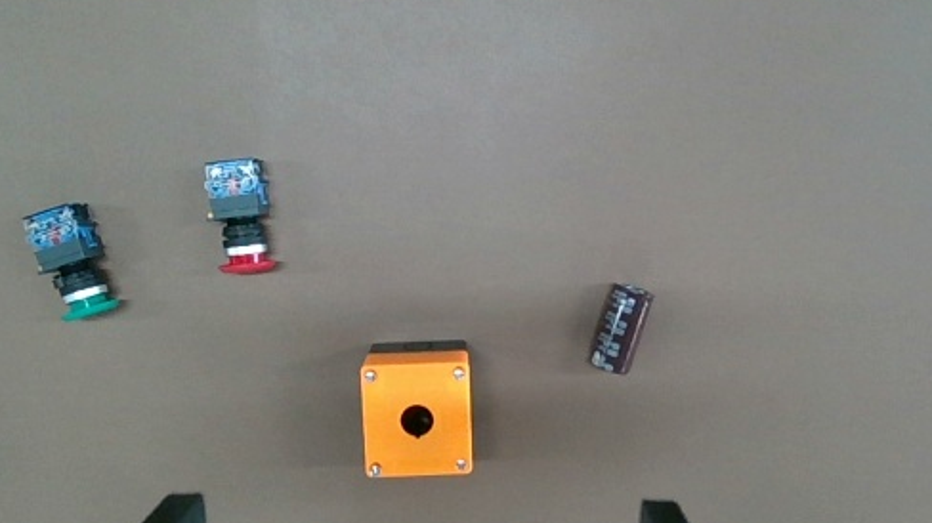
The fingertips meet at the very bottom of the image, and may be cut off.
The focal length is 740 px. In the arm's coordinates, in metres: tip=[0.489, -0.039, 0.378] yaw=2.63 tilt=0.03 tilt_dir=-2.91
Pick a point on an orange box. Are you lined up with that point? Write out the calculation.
Orange box: at (417, 380)
Going straight down, the gripper lands at: (446, 282)
Offset right in the image ≈ -0.020 m
Offset up in the image ≈ -0.057 m
Image right, in the arm's axes = (cos(yaw), sin(yaw)) = (cos(2.63), sin(2.63)) = (-0.872, 0.490)
Image up, in the arm's axes = (-sin(yaw), cos(yaw)) = (-0.490, -0.872)
Move = offset right * image right + offset up * image up = -0.020 * (-0.872, 0.490) + (-0.057) * (-0.490, -0.872) = (0.045, 0.040) m
New position = tip + move = (0.489, -0.039) + (0.045, 0.040) = (0.534, 0.001) m
Length of the move = sqrt(0.045^2 + 0.040^2) = 0.060 m
Lined up (within 0.02 m)? 0.060 >= 0.02, so no
